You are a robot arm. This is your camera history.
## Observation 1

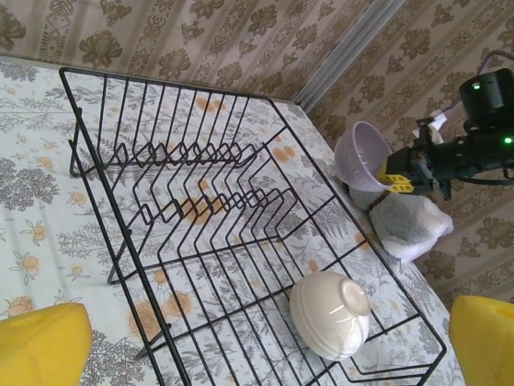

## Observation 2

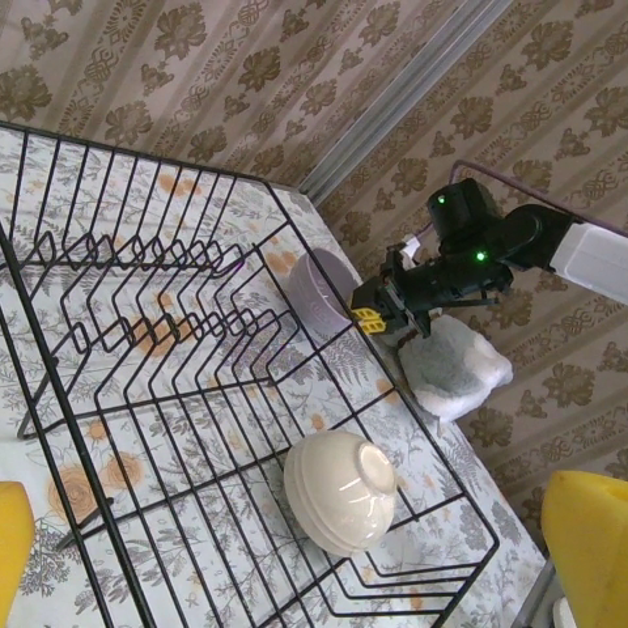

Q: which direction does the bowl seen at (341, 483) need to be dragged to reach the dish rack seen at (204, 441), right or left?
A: Left
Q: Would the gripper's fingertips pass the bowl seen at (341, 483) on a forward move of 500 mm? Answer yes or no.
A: Yes
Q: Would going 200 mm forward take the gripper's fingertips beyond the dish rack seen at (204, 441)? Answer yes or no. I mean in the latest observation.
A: No
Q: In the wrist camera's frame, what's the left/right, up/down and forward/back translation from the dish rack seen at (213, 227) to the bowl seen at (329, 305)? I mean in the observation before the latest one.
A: 150 mm to the right, 85 mm down, 80 mm back
